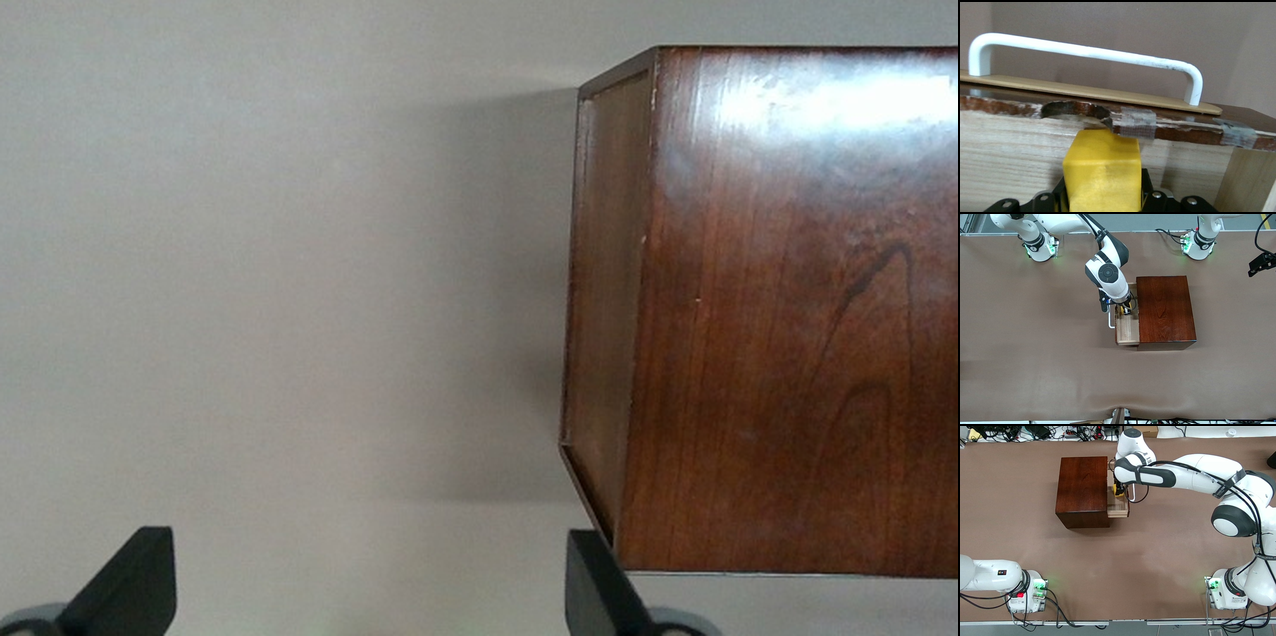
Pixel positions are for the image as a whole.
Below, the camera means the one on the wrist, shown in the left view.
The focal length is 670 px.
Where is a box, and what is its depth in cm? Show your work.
Position in the image: (786, 308)
Edge pixels: (757, 46), (757, 570)
Apparent size = 570 - 46 = 524 px
Physical size ≈ 33.9 cm
Depth = focal length * physical size / apparent size = 670 * 33.9 / 524 = 43.3 cm
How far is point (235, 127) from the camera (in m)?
0.607
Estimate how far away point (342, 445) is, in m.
0.669
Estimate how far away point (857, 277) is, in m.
0.410
